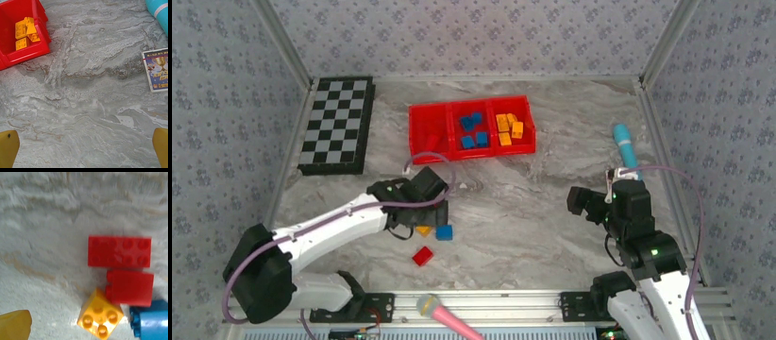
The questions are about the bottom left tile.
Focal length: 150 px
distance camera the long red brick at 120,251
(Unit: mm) It's about 146 mm away.
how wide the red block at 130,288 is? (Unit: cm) The red block at 130,288: about 4.4 cm.
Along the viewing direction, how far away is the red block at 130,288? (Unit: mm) Looks like 138 mm.
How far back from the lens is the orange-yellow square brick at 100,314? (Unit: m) I'd say 0.128 m.
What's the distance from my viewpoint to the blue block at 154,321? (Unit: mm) The depth is 140 mm.
